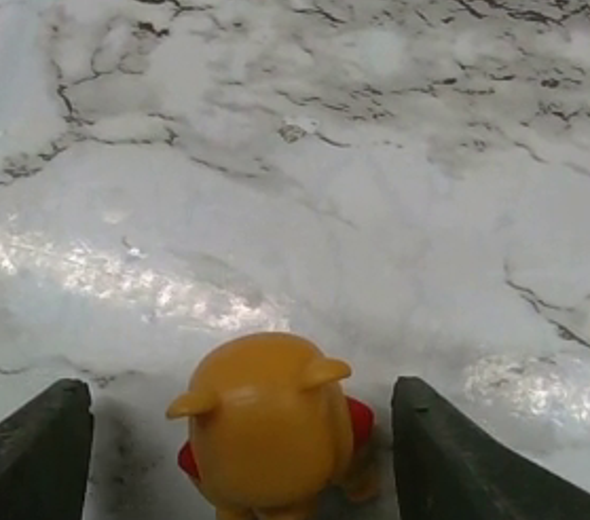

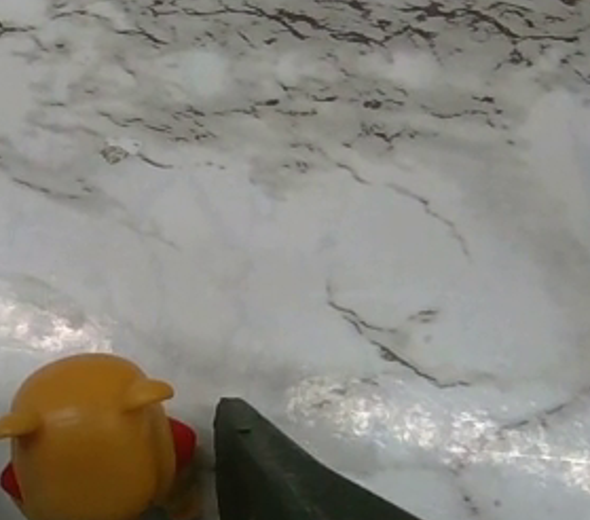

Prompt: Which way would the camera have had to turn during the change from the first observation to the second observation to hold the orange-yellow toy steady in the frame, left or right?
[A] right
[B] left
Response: [B]

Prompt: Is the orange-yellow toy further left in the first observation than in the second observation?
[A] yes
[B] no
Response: [B]

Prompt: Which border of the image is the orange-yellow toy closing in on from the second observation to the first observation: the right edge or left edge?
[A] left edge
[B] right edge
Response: [B]

